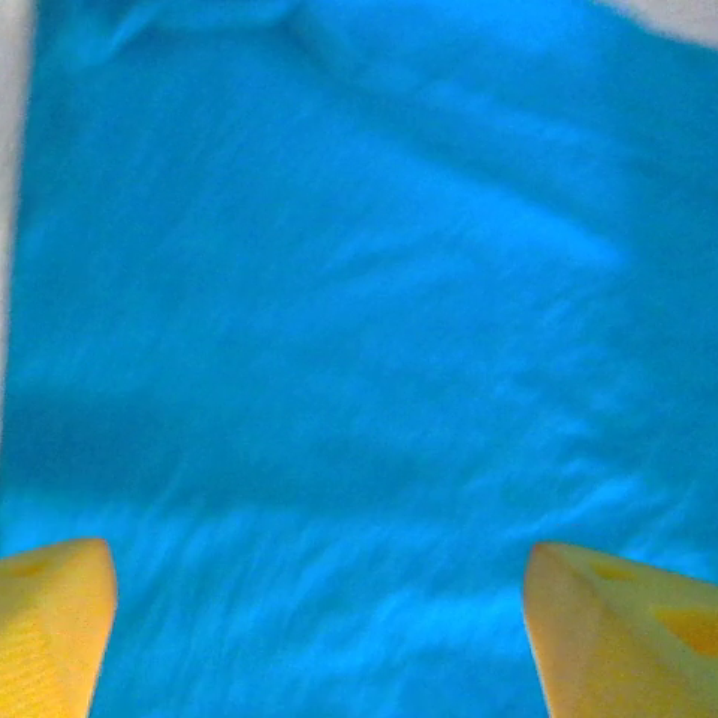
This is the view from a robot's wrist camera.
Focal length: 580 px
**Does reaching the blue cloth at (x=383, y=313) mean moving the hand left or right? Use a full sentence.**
To bring the tool in line with the blue cloth, nudge it right.

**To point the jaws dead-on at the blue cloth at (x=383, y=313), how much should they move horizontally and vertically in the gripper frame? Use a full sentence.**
In the gripper's frame, pointing the fingers straight at the blue cloth at (x=383, y=313) calls for a shift of 0.028 metres right and 0.023 metres down.

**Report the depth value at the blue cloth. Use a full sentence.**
The range from the camera to the blue cloth is 0.249 metres.

